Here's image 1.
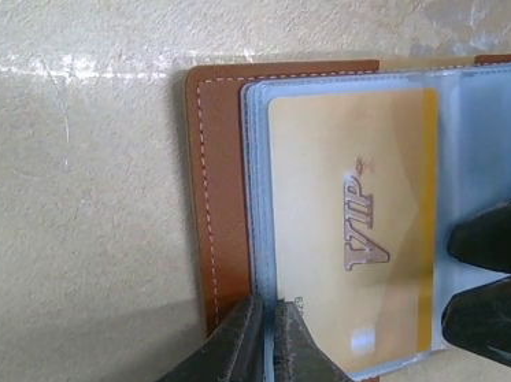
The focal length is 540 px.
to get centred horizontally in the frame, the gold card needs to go left.
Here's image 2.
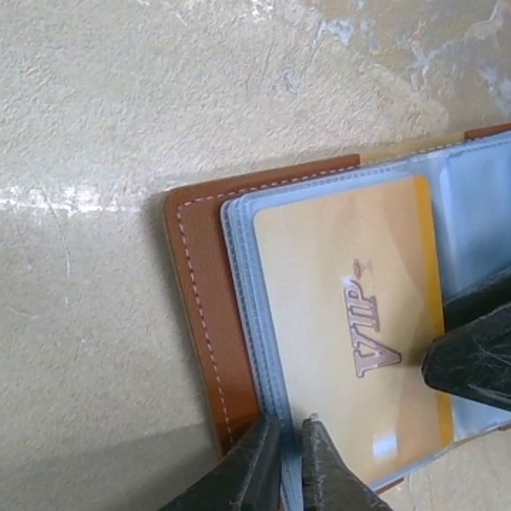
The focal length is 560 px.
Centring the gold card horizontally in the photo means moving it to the left.
